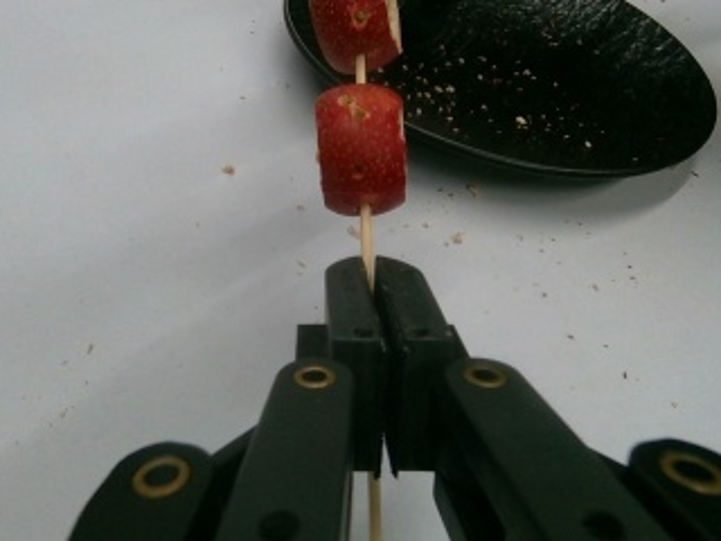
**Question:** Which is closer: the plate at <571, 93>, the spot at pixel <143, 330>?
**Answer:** spot at pixel <143, 330>

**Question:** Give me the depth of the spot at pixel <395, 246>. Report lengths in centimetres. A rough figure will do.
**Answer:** 18

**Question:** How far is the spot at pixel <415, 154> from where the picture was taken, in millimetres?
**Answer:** 210

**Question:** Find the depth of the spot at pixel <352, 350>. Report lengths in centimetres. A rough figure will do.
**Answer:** 8

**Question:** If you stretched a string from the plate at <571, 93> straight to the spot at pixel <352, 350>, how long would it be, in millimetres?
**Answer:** 220

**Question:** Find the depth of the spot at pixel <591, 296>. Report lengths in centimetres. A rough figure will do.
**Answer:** 18

